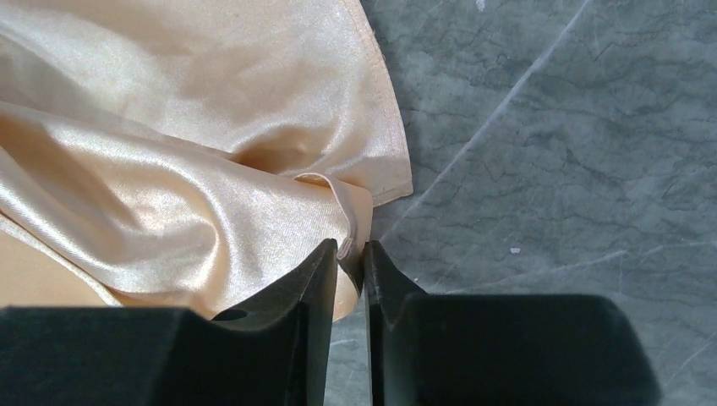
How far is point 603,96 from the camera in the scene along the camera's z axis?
0.150 m

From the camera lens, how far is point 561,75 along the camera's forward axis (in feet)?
0.495

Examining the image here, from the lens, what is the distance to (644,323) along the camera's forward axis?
16.7 centimetres

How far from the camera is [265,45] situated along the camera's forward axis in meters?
0.163

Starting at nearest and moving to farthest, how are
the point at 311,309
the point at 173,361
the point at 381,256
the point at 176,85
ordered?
the point at 173,361 < the point at 311,309 < the point at 381,256 < the point at 176,85

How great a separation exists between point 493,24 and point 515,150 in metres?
0.053

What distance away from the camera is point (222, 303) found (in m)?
0.175

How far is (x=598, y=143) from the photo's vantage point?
0.154 metres

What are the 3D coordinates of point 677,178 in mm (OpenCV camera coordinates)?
(131, -10, 152)

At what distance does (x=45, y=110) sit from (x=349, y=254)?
0.554 ft

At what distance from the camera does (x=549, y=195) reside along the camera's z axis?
162 mm

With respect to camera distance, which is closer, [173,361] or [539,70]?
[173,361]

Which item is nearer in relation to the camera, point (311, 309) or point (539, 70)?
point (311, 309)

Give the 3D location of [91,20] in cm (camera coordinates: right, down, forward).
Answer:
(-12.5, -8.2, 16.5)

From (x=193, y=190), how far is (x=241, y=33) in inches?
2.88

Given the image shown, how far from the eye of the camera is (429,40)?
156 millimetres

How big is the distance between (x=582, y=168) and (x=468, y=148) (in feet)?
0.161

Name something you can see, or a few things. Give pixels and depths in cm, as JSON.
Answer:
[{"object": "napkin", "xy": [194, 169], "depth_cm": 15.6}]
